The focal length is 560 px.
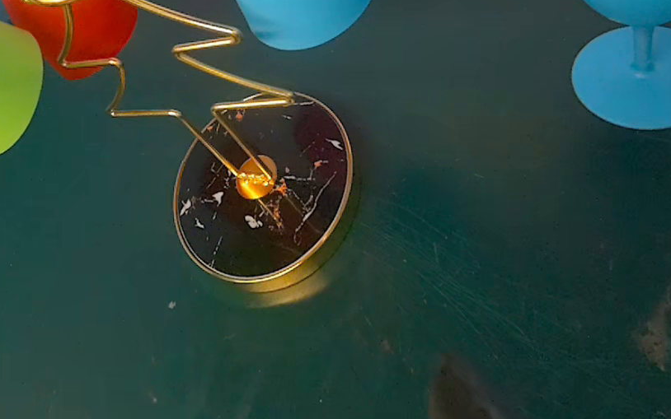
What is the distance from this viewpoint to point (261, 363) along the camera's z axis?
16.31 inches

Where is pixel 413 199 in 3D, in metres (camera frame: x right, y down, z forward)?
(0.051, -0.010, 0.426)

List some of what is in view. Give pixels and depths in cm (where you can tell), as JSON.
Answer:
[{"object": "wine glass rack", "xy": [290, 205]}, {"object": "table", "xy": [511, 300], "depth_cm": 38.4}]

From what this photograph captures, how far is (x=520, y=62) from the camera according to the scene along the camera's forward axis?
441 millimetres

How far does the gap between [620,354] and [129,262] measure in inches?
13.58

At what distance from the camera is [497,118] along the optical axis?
0.430m

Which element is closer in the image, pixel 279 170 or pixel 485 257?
pixel 485 257

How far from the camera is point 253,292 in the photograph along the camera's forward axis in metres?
0.436

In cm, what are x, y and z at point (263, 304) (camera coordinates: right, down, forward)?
(-5.5, 6.2, 43.0)

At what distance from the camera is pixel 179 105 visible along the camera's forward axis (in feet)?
1.776

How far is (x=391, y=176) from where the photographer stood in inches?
17.22

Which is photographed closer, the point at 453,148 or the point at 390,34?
the point at 453,148

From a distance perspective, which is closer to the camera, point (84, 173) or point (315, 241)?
point (315, 241)

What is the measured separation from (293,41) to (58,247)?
13.47 inches

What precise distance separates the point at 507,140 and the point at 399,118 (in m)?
0.076

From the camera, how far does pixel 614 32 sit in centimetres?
42.5

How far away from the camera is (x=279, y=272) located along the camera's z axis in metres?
0.414

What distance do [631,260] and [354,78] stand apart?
0.714ft
